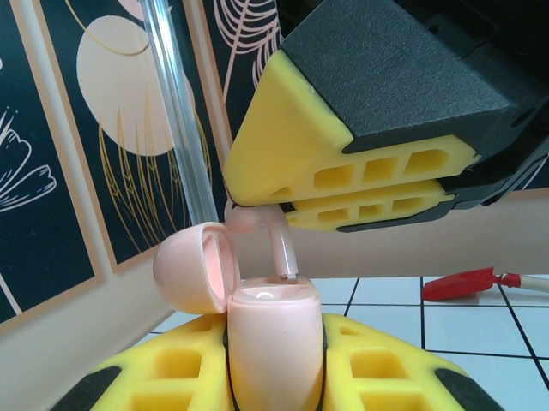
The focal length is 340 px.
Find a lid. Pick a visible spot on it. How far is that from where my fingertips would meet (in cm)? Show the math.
Where the fingertips would meet: pixel (277, 330), depth ≈ 9.4 cm
Lid: pixel (193, 265), depth ≈ 7.6 cm
Ahead = object depth - fingertip depth = 7.6 - 9.4 = -1.8 cm
Right of the fingertips ≈ -1.9 cm
Down from the fingertips ≈ -2.1 cm
Straight-line distance = √(ahead² + right² + down²) = √((-1.8)² + (-1.9)² + (-2.1)²) = 3.4 cm
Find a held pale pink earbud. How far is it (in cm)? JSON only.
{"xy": [279, 235], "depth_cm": 9.2}
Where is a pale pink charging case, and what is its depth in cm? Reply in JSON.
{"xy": [274, 342], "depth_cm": 6.3}
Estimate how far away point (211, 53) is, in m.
0.658
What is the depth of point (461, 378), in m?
0.061
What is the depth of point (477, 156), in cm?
8.2
